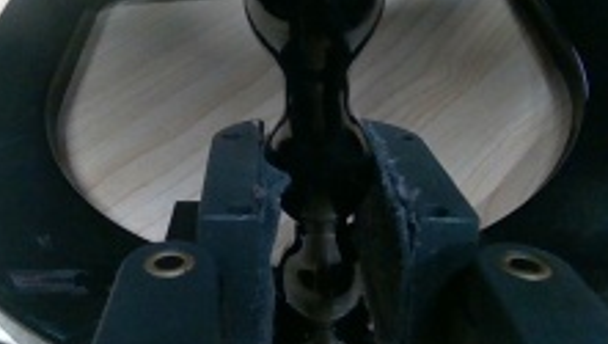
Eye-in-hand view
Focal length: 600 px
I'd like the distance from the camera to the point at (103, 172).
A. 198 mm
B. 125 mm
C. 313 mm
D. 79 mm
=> A
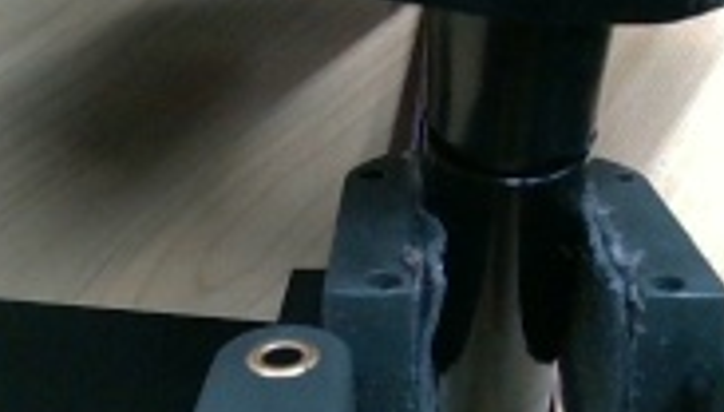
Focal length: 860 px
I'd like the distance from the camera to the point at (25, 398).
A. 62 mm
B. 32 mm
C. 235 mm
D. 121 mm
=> D
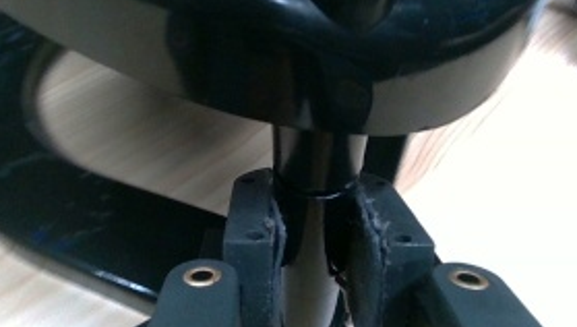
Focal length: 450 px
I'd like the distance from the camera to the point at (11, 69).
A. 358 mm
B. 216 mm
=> B
